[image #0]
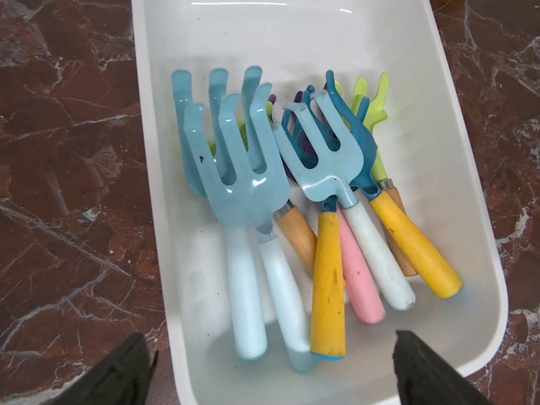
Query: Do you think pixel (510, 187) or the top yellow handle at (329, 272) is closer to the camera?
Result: the top yellow handle at (329, 272)
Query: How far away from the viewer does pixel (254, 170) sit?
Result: around 214 mm
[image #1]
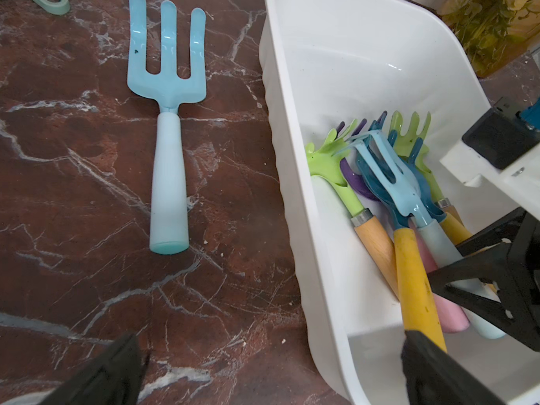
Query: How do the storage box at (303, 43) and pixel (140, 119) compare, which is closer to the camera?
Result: pixel (140, 119)
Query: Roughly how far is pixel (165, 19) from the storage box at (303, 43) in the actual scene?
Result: around 149 mm
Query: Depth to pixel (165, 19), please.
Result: around 236 mm
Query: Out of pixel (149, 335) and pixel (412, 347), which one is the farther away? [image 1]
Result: pixel (149, 335)
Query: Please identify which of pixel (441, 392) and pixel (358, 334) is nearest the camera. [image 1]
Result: pixel (441, 392)
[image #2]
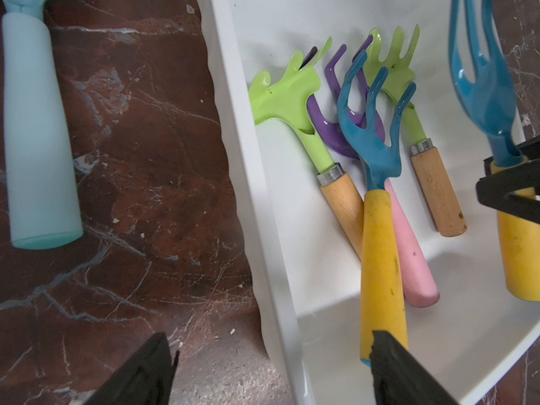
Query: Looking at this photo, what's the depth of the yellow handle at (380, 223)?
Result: around 173 mm
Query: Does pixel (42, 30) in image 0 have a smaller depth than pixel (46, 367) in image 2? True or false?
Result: false
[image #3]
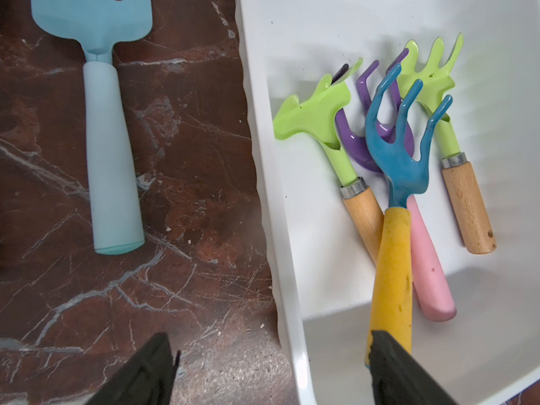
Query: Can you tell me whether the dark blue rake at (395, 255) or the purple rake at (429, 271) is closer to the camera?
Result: the dark blue rake
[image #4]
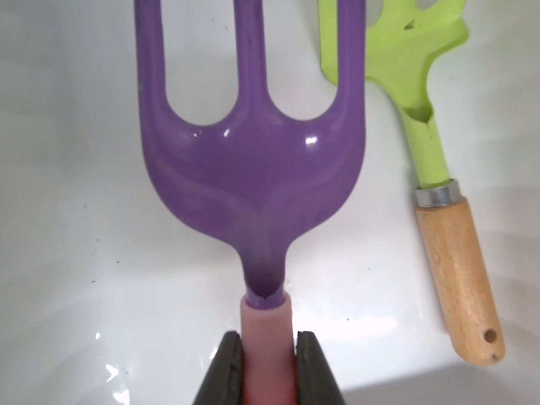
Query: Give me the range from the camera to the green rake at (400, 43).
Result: around 126 mm
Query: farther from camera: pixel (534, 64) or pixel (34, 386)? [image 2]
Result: pixel (534, 64)
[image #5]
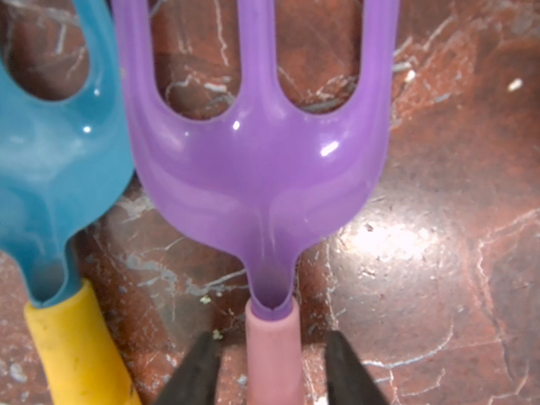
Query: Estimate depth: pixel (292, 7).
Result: around 68 mm
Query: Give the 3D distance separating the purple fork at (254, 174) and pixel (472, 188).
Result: around 70 mm
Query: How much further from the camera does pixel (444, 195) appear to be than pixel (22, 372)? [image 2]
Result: around 118 mm
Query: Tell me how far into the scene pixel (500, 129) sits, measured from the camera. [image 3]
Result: around 238 mm
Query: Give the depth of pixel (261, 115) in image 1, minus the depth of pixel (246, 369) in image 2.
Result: 98 mm
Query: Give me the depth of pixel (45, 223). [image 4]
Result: around 124 mm
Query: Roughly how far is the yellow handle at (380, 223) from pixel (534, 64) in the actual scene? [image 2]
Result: around 524 mm
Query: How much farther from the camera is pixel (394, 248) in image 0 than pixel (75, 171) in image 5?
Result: 178 mm
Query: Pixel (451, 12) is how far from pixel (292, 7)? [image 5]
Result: around 42 mm
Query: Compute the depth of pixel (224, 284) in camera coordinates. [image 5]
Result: around 94 mm
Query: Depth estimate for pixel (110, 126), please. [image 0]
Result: around 225 mm
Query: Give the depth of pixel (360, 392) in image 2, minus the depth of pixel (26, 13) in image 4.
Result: 33 mm
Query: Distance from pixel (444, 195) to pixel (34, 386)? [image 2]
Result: around 304 mm
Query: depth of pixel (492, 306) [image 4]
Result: around 127 mm
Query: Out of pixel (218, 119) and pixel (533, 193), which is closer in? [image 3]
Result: pixel (218, 119)
